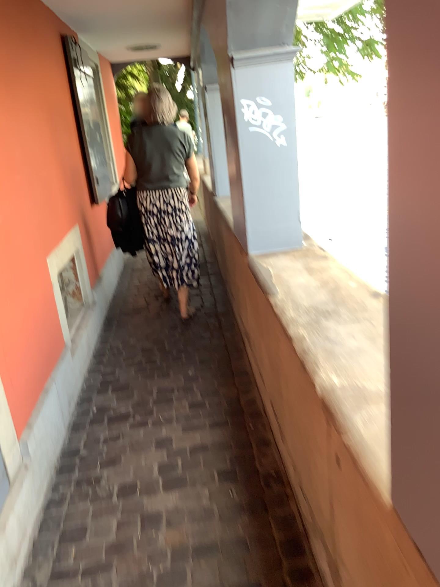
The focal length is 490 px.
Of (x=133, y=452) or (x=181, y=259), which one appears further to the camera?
(x=181, y=259)

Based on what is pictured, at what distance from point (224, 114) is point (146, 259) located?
163 centimetres

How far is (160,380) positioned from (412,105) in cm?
246

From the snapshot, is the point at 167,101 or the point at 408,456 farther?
the point at 167,101

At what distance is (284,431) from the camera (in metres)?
1.87

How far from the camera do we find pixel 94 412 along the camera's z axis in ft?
8.42

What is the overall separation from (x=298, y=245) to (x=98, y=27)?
2975 millimetres

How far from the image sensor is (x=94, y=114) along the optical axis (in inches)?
161

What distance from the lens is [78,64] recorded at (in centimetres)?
380

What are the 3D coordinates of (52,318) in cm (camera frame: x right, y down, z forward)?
(-84, 16, 247)

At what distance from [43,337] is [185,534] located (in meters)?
1.09

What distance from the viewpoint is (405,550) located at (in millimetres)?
796

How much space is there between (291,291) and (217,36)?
1211mm

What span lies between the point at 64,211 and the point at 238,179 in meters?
1.24

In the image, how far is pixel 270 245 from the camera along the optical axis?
97.2 inches

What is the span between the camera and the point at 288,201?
2408 mm

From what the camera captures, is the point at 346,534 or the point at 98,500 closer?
the point at 346,534

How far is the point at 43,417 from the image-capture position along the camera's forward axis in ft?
6.86

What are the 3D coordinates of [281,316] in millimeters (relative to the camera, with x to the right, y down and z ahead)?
(222, 103, 1724)

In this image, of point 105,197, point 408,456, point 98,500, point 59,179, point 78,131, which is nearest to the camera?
point 408,456

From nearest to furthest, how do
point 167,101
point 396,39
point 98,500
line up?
point 396,39 → point 98,500 → point 167,101

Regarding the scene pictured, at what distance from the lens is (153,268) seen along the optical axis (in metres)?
3.72

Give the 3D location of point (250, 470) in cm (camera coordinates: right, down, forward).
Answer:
(13, 77, 205)
